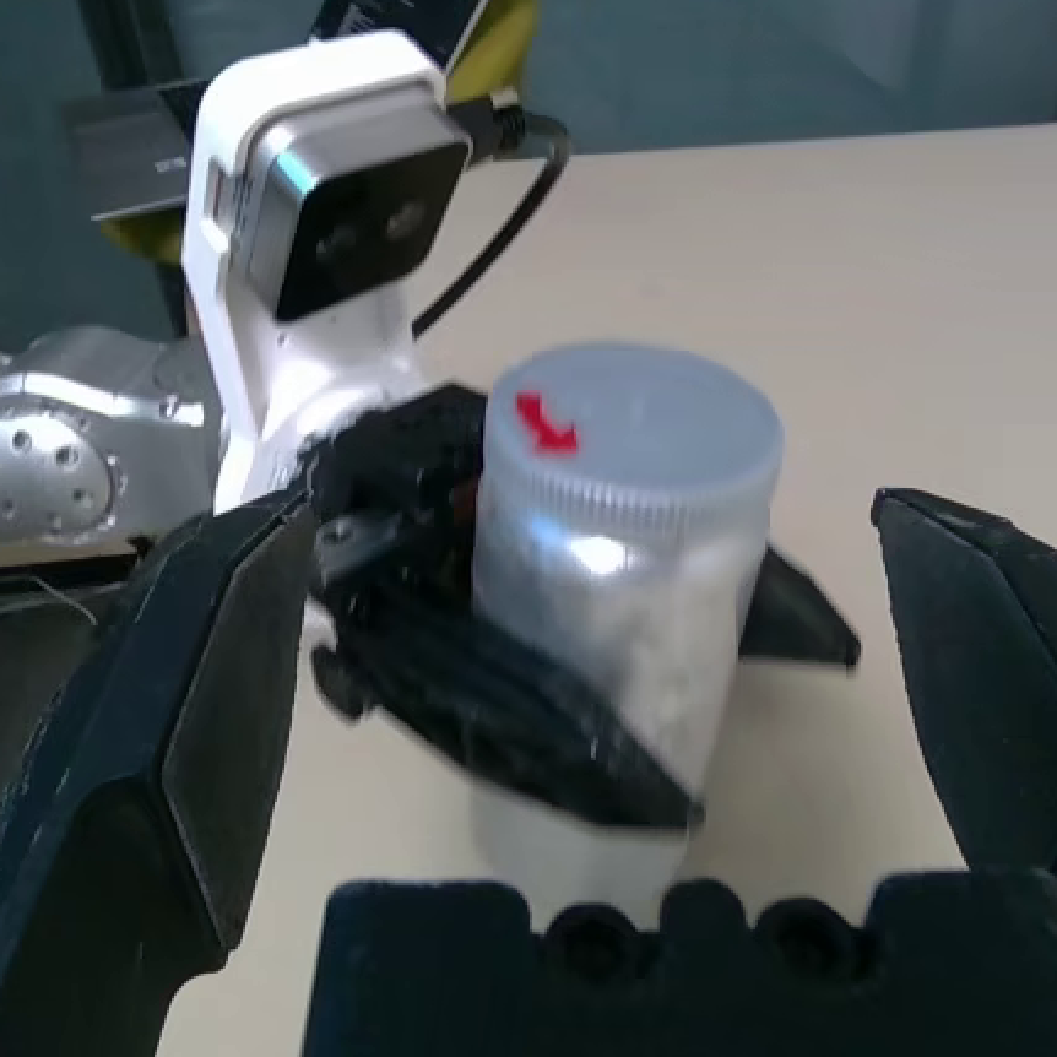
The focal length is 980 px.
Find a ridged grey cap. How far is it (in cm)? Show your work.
Location: (633, 442)
Endpoints: (485, 424), (780, 457)
Size in the image = √((780 - 485)² + (457 - 424)²) = 297 px
True size ≈ 5.3 cm
Depth = focal length × true size / size in the image = 980 × 5.3 / 297 = 17.5 cm
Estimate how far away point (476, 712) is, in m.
0.178
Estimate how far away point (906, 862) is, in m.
0.272
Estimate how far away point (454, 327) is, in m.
0.563
